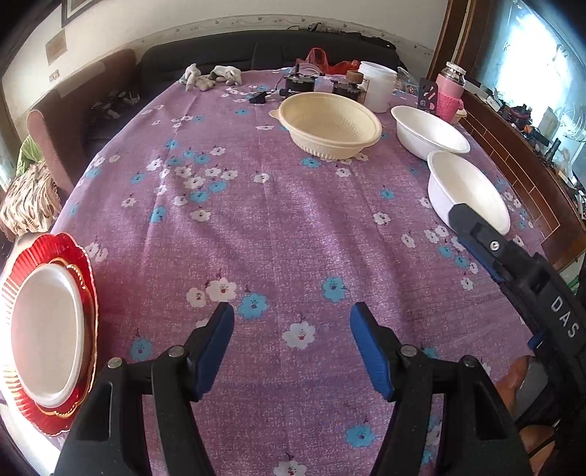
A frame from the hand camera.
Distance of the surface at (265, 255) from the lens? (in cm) I'd say 20.4 centimetres.
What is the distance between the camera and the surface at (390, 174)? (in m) Maybe 0.289 metres.
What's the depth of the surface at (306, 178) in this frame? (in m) Somewhere near 0.262 metres.
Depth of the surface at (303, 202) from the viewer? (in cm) Depth: 24.2 centimetres.
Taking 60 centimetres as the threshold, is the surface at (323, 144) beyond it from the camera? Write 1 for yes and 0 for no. 0
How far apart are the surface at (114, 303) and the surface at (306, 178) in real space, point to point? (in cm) That's roughly 25.3 centimetres.
